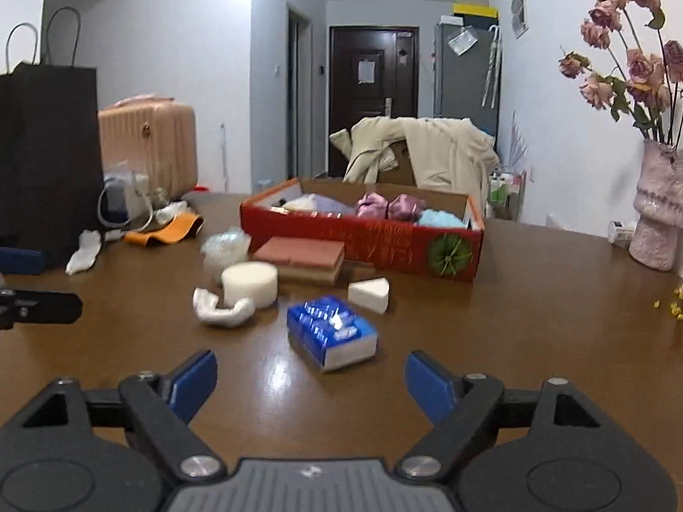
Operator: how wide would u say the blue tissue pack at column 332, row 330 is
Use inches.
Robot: 2.5
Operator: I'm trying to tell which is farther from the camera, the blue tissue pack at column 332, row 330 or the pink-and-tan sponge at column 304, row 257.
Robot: pink-and-tan sponge
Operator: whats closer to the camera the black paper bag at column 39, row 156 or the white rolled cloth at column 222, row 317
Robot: white rolled cloth
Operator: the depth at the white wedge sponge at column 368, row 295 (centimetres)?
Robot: 38.9
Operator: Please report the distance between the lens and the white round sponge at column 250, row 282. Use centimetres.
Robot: 37.9
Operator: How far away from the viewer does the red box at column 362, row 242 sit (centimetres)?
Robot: 47.4
